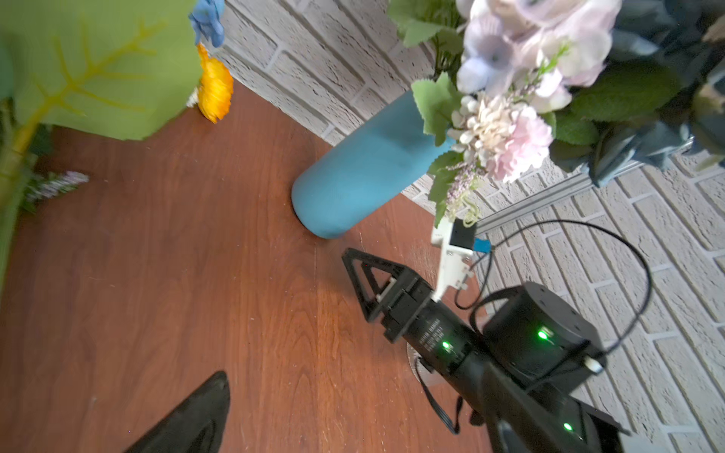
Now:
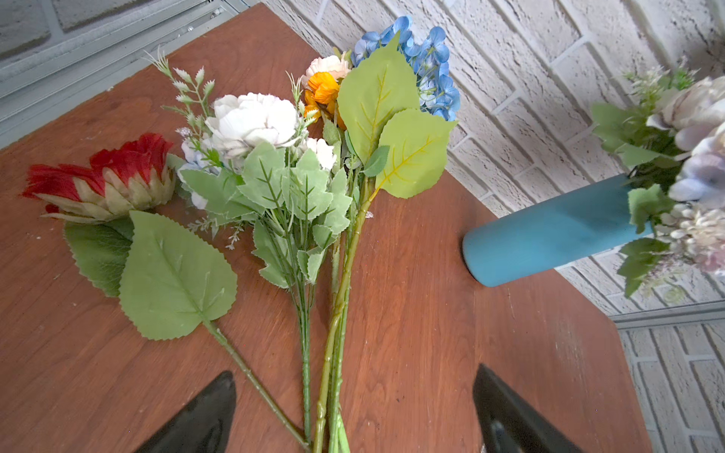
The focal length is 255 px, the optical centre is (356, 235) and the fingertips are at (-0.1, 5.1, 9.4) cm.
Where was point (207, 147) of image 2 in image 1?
out of view
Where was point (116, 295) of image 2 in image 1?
out of view
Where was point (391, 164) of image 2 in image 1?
[57, 71]
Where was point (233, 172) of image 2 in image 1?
out of view
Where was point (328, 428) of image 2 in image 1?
out of view
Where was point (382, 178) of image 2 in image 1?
[38, 101]
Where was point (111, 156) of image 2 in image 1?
out of view
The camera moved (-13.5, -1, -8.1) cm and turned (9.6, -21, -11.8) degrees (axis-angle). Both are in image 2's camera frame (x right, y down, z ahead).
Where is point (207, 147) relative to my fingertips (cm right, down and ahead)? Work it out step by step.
In image 1: out of view, so can't triangulate
Depth by eye: about 18.9 cm
Right of the camera: about -11.1 cm
Down from the camera: about -6.2 cm
Offset = (right, down, depth) - fingertips = (-11.1, -6.2, 18.9) - (-0.1, 5.1, 9.4) = (-11.0, -11.3, 9.5) cm
Between the fingers? no
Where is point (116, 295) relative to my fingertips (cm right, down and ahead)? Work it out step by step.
In image 1: out of view, so can't triangulate
Depth by eye: about 17.4 cm
Right of the camera: about -16.4 cm
Down from the camera: about 3.7 cm
Offset = (right, down, depth) - fingertips = (-16.4, 3.7, 17.4) - (-0.1, 5.1, 9.4) = (-16.3, -1.4, 8.0) cm
Between the fingers? no
